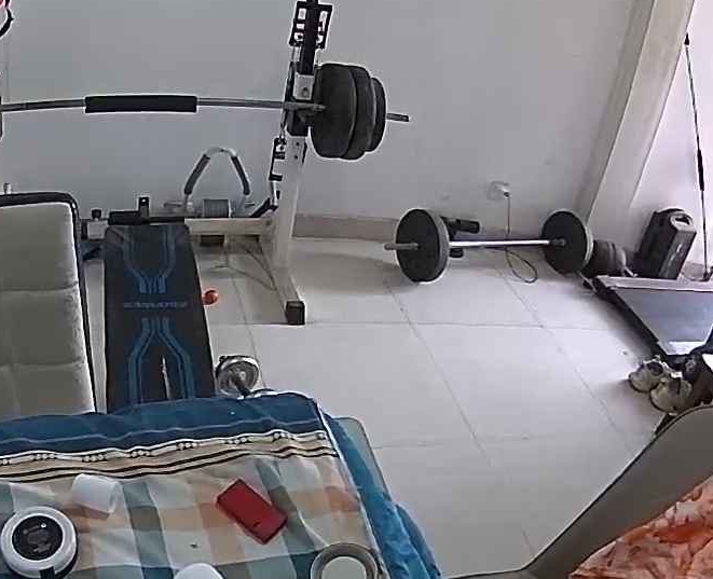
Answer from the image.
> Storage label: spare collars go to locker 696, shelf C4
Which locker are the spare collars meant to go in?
The spare collars go in locker 696.
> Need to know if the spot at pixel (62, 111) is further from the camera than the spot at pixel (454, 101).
Nope.
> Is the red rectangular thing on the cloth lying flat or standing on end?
Lying flat.
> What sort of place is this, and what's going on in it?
It looks like a home workout area with a pale tiled floor and white walls. Weight training gear stands along the back wall, while a checked cloth with a few small items on it fills the foreground. Nobody is in view.
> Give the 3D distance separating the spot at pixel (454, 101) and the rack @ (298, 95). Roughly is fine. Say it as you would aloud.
Eighty centimetres.
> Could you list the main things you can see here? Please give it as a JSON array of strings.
["weight rack", "barbell on the rack", "barbell on the floor", "black and blue bench", "dumbbell", "pair of shoes", "checked cloth", "red rectangular object", "white cylindrical objects", "round white object with a black top", "wall socket with a cable"]
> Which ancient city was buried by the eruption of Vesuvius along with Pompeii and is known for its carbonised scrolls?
It was Herculaneum, buried in AD 79.
